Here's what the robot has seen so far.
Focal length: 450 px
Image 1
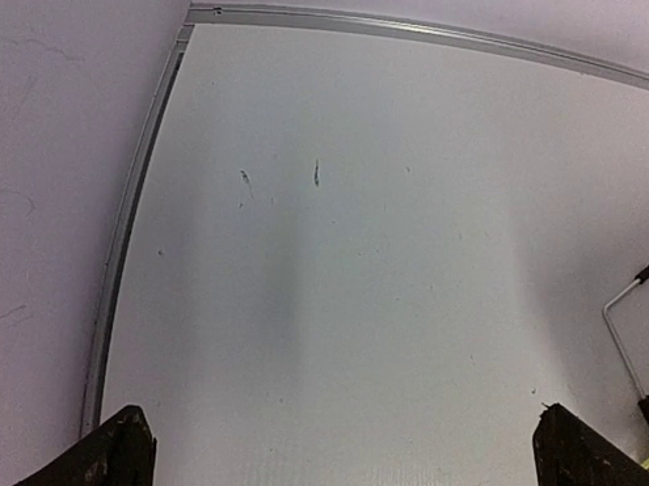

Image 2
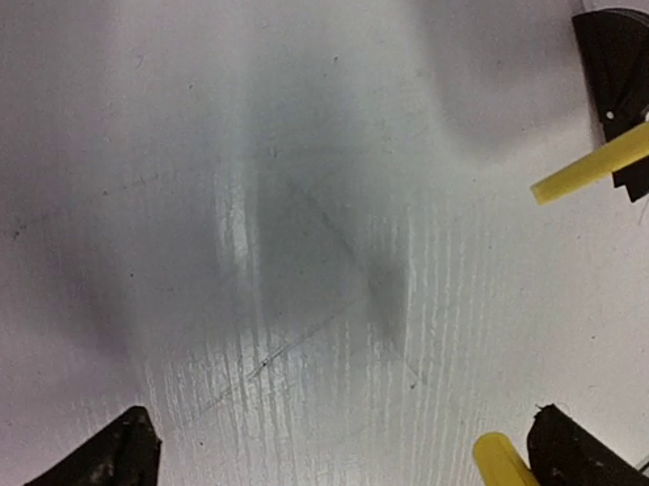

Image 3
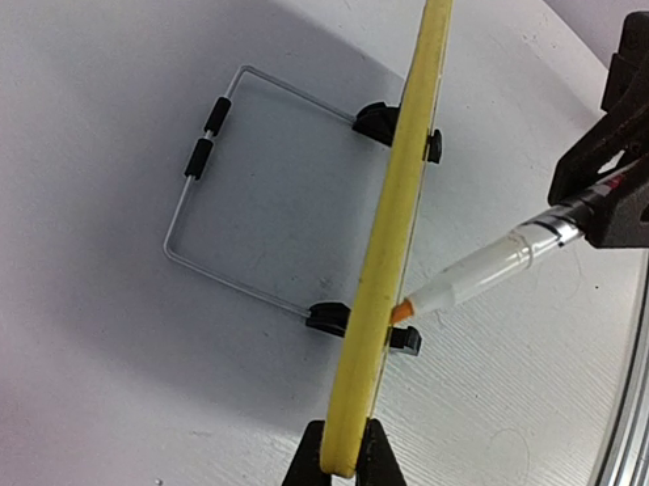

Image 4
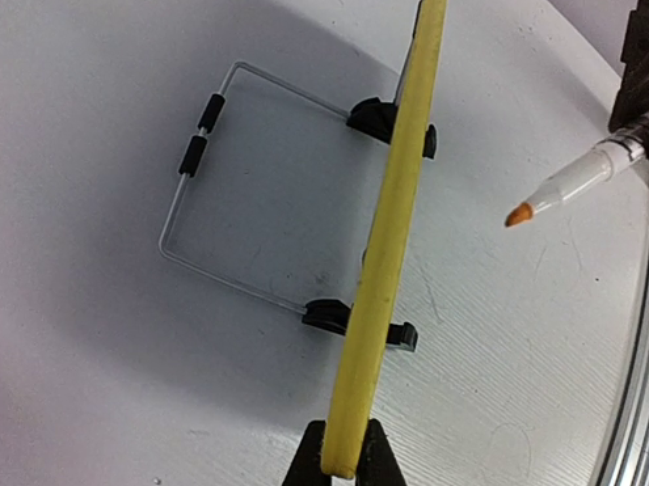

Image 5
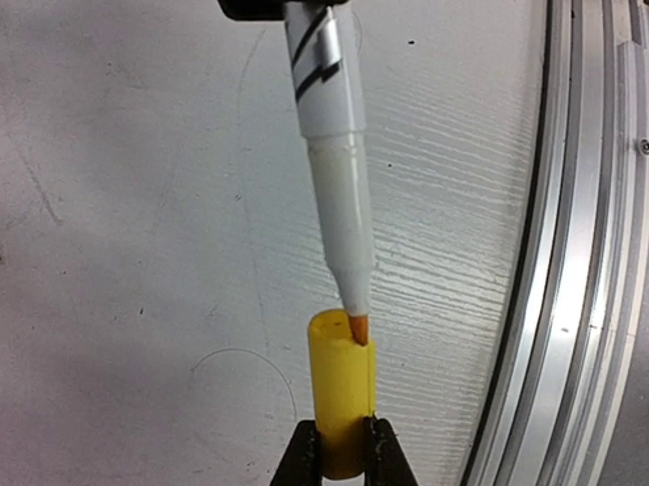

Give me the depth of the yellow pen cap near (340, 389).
81 mm.
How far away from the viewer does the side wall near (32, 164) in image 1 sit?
239 mm.
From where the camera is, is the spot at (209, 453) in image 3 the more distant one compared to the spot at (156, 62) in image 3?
No.
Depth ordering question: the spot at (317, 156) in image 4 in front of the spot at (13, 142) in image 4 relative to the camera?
No.
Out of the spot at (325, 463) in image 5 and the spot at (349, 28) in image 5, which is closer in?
The spot at (349, 28) in image 5.
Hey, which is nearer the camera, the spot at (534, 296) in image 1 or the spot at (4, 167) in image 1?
The spot at (4, 167) in image 1.
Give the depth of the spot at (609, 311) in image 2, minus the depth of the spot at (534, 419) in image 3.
-133 mm.
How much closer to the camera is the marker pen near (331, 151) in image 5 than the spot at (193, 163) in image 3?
214 mm.
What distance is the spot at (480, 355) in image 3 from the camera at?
319 mm.
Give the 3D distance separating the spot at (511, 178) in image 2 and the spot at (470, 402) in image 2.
88 mm.
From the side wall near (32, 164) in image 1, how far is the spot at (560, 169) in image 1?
463 mm.
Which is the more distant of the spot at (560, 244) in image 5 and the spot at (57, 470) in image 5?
The spot at (560, 244) in image 5.
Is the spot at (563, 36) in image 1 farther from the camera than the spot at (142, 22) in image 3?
Yes.
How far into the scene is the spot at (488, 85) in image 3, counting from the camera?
428 mm.
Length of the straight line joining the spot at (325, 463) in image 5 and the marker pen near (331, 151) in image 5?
65 mm.
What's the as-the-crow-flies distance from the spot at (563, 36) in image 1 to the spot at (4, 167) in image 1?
614 mm.
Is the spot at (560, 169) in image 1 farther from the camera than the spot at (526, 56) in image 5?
Yes.
